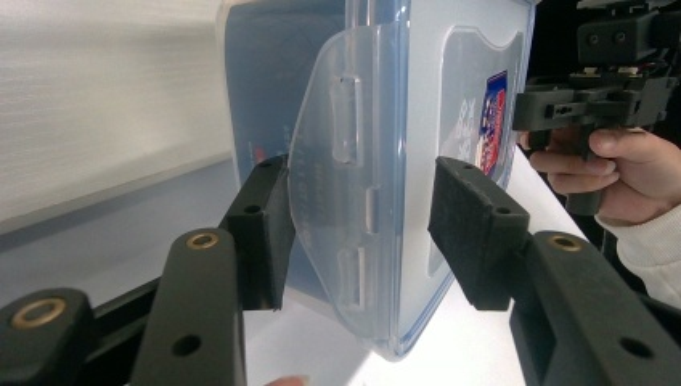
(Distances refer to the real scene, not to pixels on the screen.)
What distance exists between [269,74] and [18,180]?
0.085 m

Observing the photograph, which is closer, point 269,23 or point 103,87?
point 269,23

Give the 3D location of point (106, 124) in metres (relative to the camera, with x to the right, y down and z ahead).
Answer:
(-0.091, -0.027, 0.134)

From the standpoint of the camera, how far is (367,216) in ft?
0.328

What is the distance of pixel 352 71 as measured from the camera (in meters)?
0.090

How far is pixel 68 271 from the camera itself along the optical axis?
11.6 centimetres

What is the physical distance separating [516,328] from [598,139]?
0.705ft

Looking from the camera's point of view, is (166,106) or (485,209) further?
(166,106)

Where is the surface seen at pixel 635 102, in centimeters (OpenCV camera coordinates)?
(17.3, -5.4, 20.3)

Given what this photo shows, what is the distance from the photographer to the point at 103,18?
15.5 centimetres

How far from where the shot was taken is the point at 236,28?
106 mm

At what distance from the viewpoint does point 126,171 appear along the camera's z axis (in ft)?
0.432

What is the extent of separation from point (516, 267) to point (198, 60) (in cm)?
17.5

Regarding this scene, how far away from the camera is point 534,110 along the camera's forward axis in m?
0.207

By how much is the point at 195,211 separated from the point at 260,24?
0.089 meters

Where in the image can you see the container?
[402,161]

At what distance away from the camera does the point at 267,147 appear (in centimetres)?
11.8

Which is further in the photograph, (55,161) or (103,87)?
(103,87)
